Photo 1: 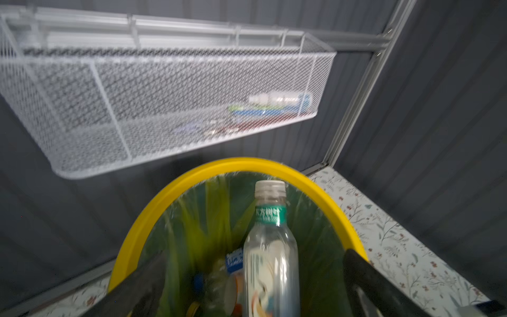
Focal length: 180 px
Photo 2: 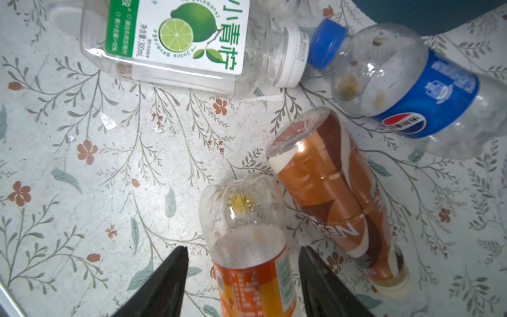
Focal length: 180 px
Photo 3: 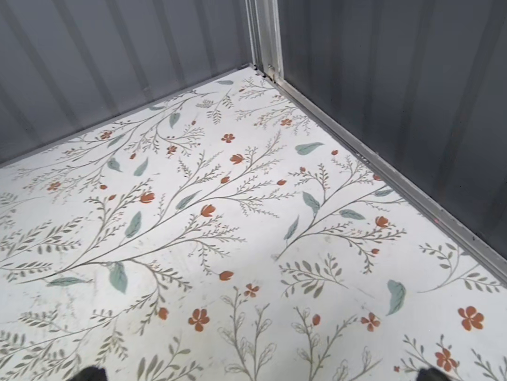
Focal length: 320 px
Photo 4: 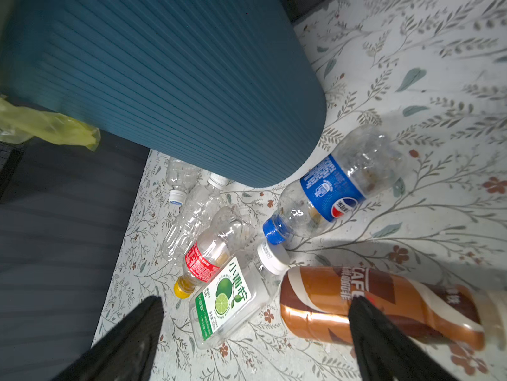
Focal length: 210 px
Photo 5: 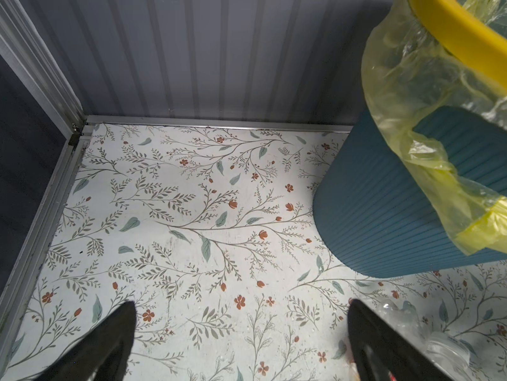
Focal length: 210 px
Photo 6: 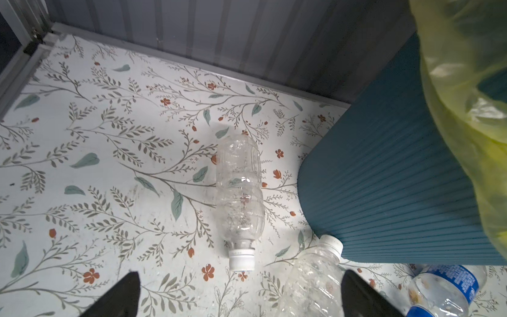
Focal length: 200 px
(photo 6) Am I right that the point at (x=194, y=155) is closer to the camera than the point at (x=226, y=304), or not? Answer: no
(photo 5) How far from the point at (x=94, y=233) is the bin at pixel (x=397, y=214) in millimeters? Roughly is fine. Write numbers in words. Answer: four hundred twelve millimetres
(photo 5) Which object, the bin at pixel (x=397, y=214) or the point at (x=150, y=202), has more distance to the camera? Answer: the point at (x=150, y=202)
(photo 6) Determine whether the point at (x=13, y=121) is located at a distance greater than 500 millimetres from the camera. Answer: no
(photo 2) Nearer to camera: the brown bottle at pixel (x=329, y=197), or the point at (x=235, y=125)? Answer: the brown bottle at pixel (x=329, y=197)
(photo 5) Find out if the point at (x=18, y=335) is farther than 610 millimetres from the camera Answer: no
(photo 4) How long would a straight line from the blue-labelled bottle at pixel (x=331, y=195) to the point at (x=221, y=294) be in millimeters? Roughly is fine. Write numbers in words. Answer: one hundred eighty-three millimetres
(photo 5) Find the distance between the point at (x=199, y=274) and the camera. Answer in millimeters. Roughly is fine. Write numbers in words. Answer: three hundred twenty-one millimetres
